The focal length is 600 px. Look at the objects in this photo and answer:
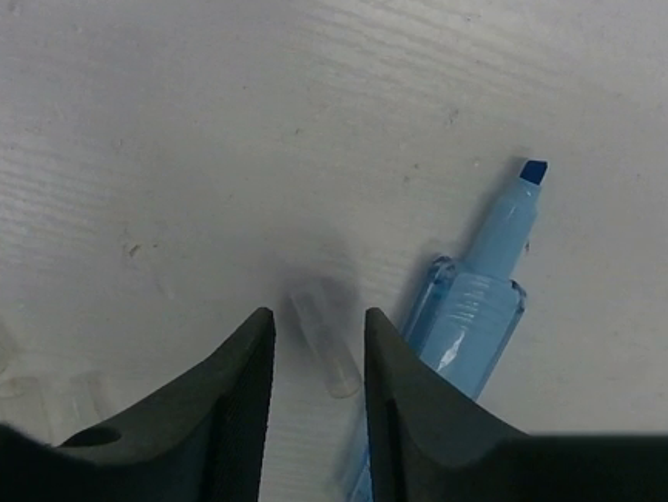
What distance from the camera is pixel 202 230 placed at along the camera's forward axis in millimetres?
148

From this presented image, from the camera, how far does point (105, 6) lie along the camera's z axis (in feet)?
0.426

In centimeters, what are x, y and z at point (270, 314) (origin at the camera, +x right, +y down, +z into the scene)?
(-1.5, 1.5, 14.6)

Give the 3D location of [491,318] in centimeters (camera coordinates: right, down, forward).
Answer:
(4.0, 1.7, 15.1)

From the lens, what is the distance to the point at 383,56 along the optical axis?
140 millimetres

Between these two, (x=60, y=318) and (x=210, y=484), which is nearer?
(x=210, y=484)

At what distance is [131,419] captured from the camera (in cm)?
8.5

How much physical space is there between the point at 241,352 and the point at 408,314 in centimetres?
6.0

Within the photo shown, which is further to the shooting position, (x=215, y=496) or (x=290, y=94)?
(x=290, y=94)

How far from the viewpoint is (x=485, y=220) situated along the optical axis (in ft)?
0.507

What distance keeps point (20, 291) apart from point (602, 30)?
0.509 feet

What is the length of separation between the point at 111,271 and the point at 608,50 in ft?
0.438

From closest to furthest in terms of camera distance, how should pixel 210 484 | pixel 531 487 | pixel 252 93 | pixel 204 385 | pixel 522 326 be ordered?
pixel 531 487, pixel 210 484, pixel 204 385, pixel 252 93, pixel 522 326

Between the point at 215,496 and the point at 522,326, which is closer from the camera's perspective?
the point at 215,496

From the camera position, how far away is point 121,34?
13.2 cm

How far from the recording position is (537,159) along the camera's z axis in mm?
152

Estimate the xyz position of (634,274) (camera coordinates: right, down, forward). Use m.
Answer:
(0.084, 0.006, 0.166)

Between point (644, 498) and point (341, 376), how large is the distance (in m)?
0.135

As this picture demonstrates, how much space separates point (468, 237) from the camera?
15.6 centimetres

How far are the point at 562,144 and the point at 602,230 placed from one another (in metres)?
0.028

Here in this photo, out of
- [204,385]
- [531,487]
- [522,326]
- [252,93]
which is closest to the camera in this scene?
[531,487]

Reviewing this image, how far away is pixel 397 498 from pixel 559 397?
0.423ft

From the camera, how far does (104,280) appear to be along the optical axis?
0.489 ft
